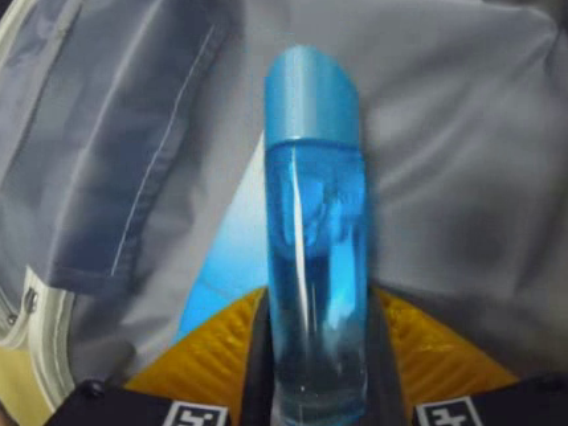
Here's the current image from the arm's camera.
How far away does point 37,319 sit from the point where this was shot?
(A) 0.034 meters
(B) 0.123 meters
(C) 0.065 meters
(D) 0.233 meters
(B) 0.123 meters
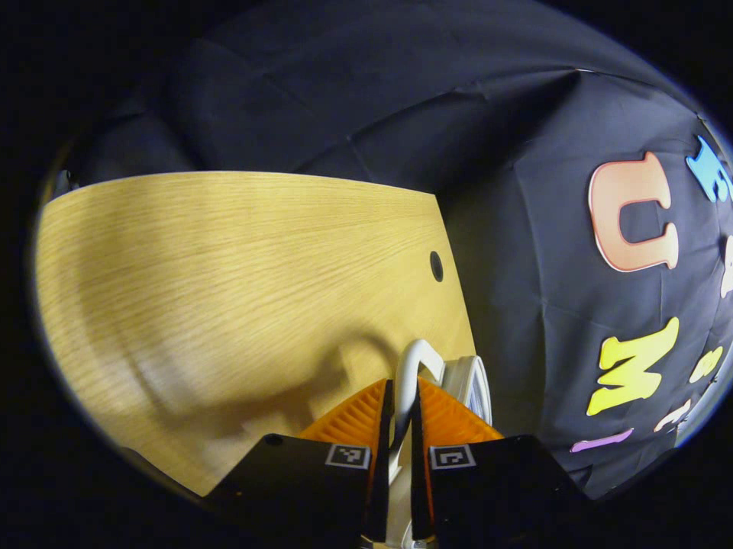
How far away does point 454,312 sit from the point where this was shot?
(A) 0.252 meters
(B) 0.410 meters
(B) 0.410 meters
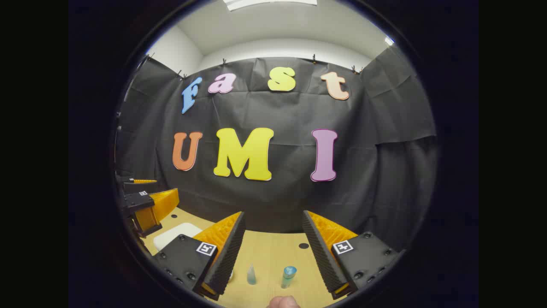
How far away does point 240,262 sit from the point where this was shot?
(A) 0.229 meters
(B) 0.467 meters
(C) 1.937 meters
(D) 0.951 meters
(B) 0.467 meters
